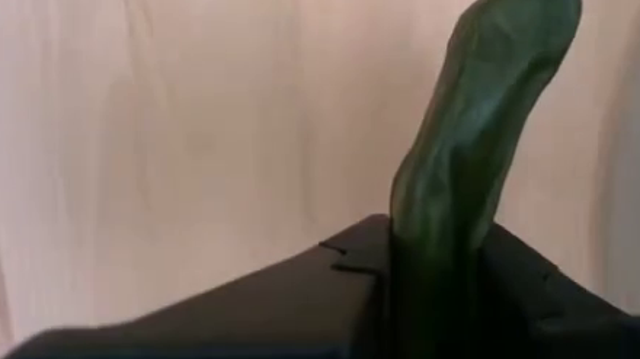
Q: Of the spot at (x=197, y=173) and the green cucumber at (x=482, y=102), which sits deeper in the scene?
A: The spot at (x=197, y=173).
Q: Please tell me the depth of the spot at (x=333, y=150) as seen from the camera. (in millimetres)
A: 143 millimetres.
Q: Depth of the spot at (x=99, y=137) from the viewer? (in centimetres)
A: 14.7 centimetres.
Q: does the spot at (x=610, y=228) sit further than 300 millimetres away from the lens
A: No.
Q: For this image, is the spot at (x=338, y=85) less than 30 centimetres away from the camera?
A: Yes.
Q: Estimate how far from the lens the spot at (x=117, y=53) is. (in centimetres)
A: 14.1 centimetres.
